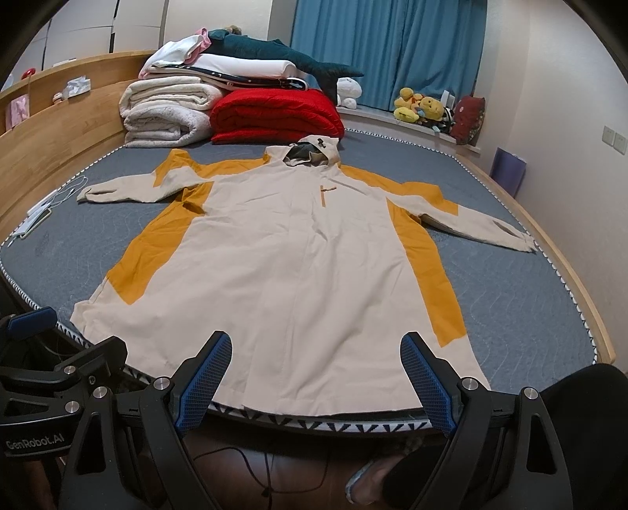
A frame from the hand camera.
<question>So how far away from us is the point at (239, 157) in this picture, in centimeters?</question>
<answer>77.5 centimeters</answer>
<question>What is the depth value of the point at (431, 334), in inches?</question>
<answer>11.7 inches</answer>
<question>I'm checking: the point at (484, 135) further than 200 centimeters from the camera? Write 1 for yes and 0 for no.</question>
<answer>0</answer>
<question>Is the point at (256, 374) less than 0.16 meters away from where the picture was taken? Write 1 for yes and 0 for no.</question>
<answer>0</answer>
